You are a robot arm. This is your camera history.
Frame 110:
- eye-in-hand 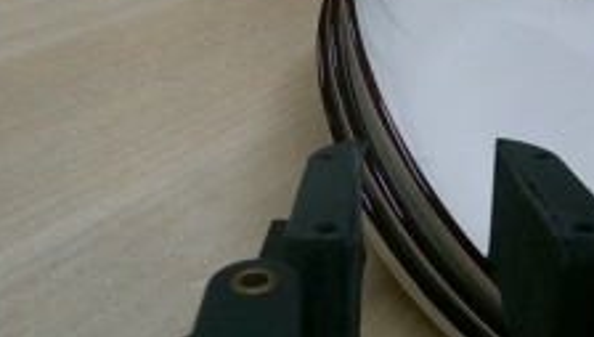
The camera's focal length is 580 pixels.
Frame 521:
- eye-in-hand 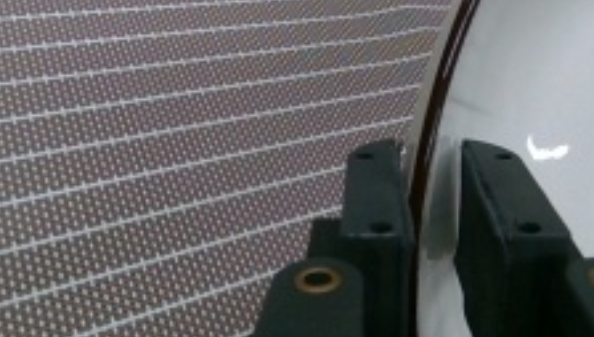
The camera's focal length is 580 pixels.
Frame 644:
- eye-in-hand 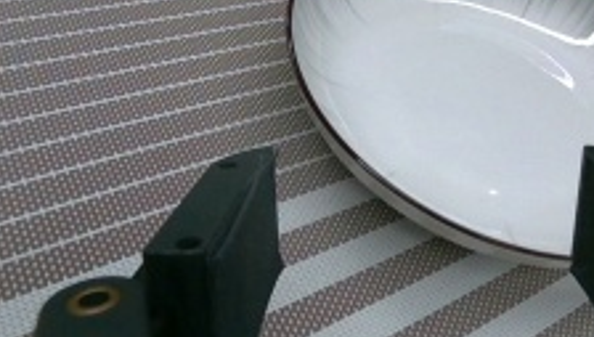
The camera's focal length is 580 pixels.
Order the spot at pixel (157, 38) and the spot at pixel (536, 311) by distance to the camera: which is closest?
the spot at pixel (536, 311)

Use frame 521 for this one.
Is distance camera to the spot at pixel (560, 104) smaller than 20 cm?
yes

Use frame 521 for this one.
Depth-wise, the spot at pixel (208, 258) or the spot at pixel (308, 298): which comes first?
the spot at pixel (308, 298)

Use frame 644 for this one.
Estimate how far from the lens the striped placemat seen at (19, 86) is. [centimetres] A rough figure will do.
22 cm

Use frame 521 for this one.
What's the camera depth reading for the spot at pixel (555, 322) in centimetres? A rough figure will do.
7 cm

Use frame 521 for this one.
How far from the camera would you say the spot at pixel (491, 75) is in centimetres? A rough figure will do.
11 cm

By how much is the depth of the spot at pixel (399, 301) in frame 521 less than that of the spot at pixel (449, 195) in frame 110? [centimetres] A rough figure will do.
8 cm

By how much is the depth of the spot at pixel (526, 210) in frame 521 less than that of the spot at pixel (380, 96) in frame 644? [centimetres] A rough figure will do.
16 cm

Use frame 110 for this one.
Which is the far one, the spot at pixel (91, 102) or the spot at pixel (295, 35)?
the spot at pixel (295, 35)

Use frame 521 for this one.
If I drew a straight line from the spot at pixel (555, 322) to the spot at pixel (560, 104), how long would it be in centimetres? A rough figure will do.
7 cm

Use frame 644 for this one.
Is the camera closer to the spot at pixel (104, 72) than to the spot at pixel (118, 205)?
no

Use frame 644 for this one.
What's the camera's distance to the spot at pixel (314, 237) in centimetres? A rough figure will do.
19 cm

